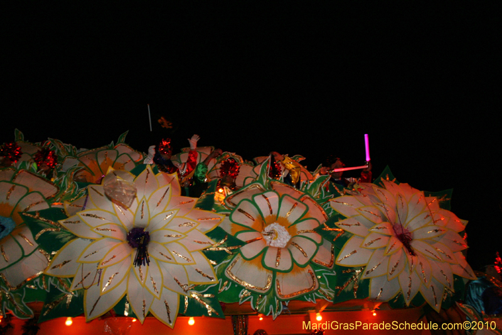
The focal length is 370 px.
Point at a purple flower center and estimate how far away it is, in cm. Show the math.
Location: (140, 245)
Opposite edges: (136, 227), (143, 265)
Size in pixels = sqrt((143 - 136)^2 + (265 - 227)^2) = 39 px
True size: about 36.8 cm
Distance from the camera = focal length * true size / size in pixels = 370 * 36.8 / 39 = 349.1 cm
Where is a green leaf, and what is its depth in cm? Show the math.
Location: (48, 228)
Opposite edges: (28, 212), (64, 244)
Size in pixels = sqrt((64 - 28)^2 + (244 - 212)^2) = 48 px
True size: about 45.8 cm
Distance from the camera = focal length * true size / size in pixels = 370 * 45.8 / 48 = 353.0 cm
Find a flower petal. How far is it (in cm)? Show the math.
Location: (101, 301)
Opposite edges: (84, 310), (127, 285)
Size in pixels = sqrt((127 - 84)^2 + (310 - 285)^2) = 50 px
True size: about 45.1 cm
Distance from the camera = focal length * true size / size in pixels = 370 * 45.1 / 50 = 333.7 cm
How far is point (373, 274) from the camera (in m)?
3.920
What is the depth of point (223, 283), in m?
3.690
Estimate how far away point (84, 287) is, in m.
3.305
